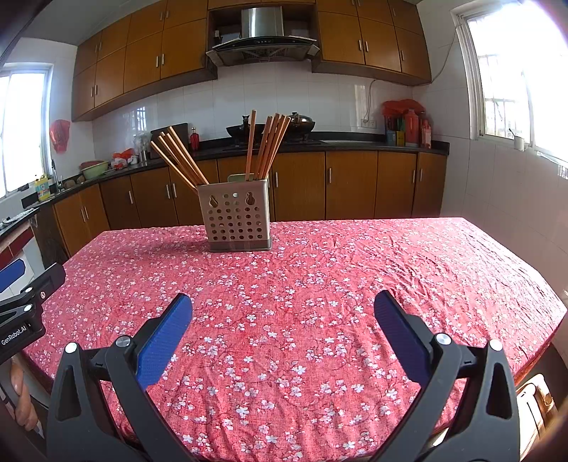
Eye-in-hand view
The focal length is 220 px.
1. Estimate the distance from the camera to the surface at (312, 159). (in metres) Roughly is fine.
1.5
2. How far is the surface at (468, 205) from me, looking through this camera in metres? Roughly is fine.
1.3
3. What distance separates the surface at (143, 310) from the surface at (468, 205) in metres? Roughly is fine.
2.1
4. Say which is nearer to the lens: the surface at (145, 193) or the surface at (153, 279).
surface at (153, 279)
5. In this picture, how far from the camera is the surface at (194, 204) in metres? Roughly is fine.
1.6
